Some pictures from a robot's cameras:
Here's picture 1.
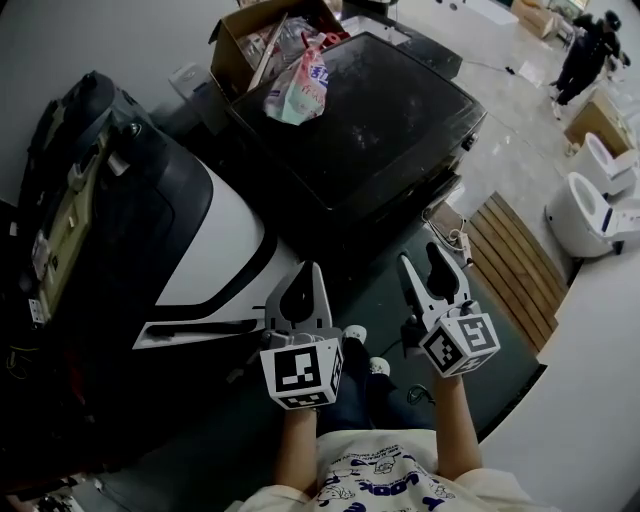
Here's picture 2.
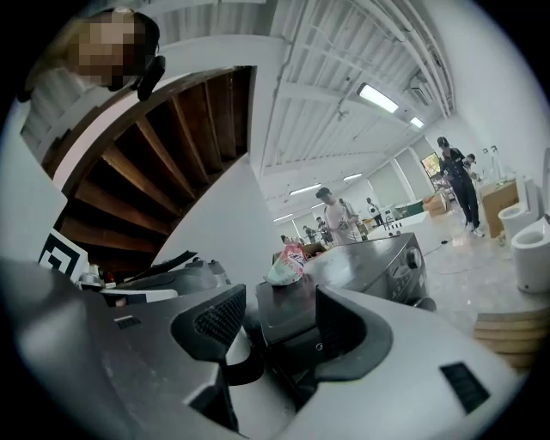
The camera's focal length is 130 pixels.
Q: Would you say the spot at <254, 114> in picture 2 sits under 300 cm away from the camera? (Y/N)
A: Y.
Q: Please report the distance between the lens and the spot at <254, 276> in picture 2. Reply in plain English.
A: I'd estimate 168 cm.
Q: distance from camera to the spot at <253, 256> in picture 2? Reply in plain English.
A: Somewhere near 174 cm.
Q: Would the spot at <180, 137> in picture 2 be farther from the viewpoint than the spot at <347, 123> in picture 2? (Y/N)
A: N.
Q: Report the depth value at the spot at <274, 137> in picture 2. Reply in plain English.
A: Maybe 201 cm.
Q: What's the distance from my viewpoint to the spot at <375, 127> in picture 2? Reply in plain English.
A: Roughly 243 cm.
